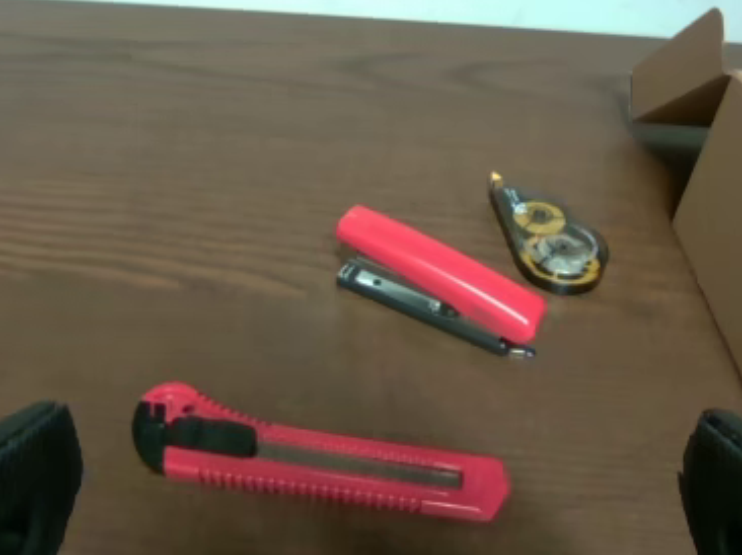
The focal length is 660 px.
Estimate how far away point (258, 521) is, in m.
0.237
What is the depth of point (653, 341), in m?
0.315
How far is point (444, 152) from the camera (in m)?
0.432
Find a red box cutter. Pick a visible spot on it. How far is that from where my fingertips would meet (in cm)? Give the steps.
Where the fingertips would meet: at (371, 445), depth ≈ 9.5 cm
Red box cutter: at (203, 444), depth ≈ 24.7 cm
Forward = object depth − fingertip depth = 24.7 − 9.5 = 15.2 cm
Right of the fingertips ≈ -6.5 cm
Down from the fingertips ≈ 5.3 cm
Straight-line distance = √(forward² + right² + down²) = √(15.2² + (-6.5)² + 5.3²) = 17.4 cm
